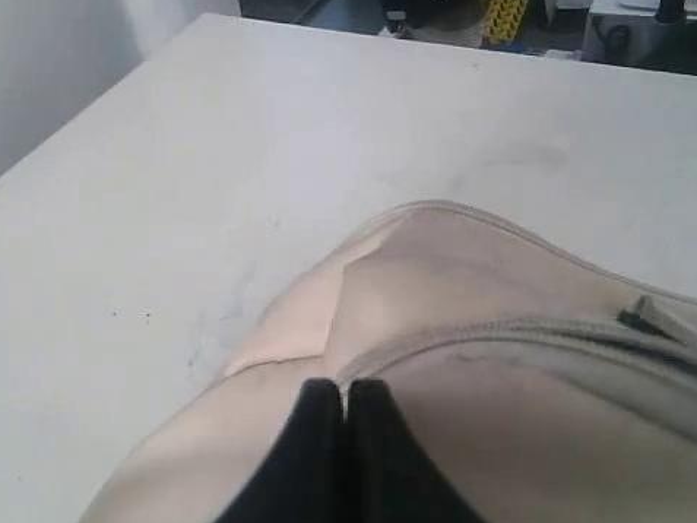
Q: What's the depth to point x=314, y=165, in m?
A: about 0.588 m
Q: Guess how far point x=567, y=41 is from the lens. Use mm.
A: about 2275 mm
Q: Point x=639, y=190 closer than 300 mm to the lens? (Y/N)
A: N
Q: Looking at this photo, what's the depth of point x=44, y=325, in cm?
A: about 48.9 cm
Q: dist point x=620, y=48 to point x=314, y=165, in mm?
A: about 1654 mm
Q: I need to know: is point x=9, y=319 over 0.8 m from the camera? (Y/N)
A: N
